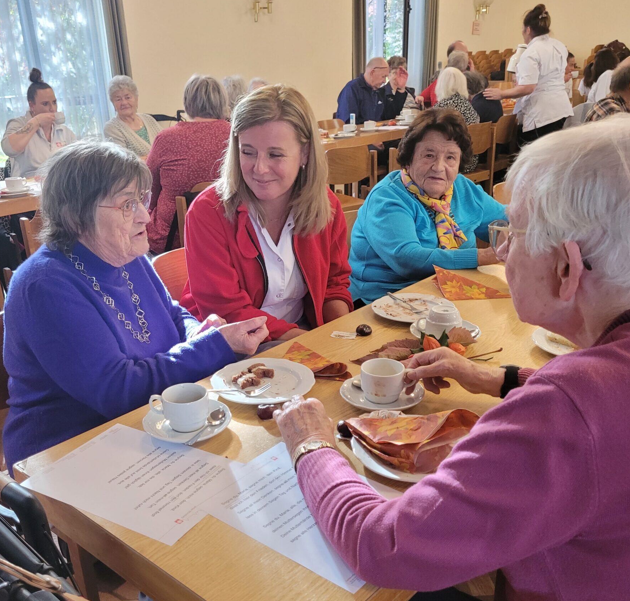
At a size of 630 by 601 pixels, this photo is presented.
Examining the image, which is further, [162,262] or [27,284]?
[162,262]

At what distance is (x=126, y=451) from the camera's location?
1.06 metres

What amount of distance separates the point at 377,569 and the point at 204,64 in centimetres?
693

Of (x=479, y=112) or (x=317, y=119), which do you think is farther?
(x=317, y=119)

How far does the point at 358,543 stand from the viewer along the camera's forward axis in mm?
772

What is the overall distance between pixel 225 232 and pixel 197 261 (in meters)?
0.13

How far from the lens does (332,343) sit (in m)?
1.50

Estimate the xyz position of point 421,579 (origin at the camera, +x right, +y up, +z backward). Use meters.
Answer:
(0.13, -0.35, -0.73)

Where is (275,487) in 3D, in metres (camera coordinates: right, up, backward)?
(-0.06, -0.31, -0.96)

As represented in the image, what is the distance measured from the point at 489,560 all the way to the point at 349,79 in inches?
339

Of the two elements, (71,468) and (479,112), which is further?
(479,112)

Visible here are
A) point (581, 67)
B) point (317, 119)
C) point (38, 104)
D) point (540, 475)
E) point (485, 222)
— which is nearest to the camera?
point (540, 475)

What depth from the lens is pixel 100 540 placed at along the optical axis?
2.93 feet

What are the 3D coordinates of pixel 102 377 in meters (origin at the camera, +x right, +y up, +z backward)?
(-0.47, -0.17, -1.29)

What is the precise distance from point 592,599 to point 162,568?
57cm

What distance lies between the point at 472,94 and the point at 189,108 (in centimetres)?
368

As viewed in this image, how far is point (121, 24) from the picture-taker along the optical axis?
19.1ft

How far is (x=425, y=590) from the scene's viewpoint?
744mm

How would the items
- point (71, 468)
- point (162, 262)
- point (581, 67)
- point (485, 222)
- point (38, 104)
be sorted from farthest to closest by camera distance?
1. point (581, 67)
2. point (38, 104)
3. point (485, 222)
4. point (162, 262)
5. point (71, 468)

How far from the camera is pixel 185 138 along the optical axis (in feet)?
11.0

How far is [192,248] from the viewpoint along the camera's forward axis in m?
1.89

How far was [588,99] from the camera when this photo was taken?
6301mm

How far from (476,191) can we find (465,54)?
5405 mm
